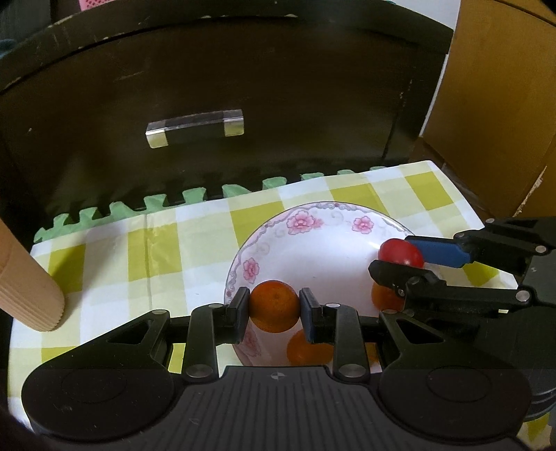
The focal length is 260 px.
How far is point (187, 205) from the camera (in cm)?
26.7
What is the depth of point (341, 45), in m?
0.188
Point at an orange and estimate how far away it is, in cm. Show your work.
Location: (273, 301)
Endpoints: (274, 280), (274, 332)
Size in the image = 332 - 280 = 52 px
Physical size ≈ 3.0 cm
Depth = focal length × physical size / size in the image = 260 × 3.0 / 52 = 15.0 cm
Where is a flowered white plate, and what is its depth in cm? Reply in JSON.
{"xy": [321, 246], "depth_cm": 23.6}
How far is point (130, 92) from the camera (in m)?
0.178
